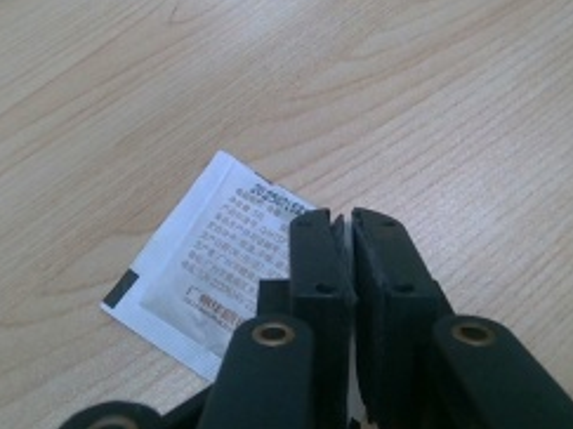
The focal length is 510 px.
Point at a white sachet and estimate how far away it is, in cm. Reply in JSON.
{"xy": [218, 265], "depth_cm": 12.7}
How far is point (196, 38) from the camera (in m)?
0.160
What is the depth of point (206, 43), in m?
0.159
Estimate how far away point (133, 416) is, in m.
0.060
